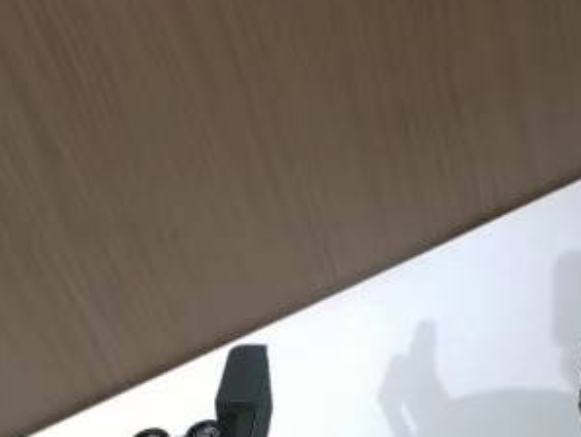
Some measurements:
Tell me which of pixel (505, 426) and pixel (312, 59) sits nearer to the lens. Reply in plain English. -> Pixel (505, 426) is closer to the camera.
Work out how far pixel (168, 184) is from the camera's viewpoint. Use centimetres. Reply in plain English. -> Its depth is about 36.9 cm.
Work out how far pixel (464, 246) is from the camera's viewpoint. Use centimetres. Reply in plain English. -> The depth is 42.3 cm.
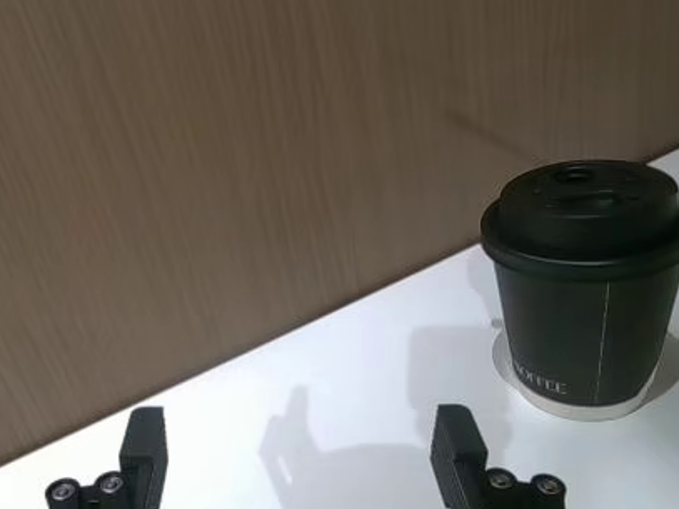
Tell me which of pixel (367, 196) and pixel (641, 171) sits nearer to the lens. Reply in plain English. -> Pixel (641, 171) is closer to the camera.
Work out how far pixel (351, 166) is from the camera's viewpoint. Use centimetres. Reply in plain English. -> Its depth is about 41.8 cm.
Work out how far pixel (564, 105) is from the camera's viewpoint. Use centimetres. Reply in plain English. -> The depth is 50.1 cm.
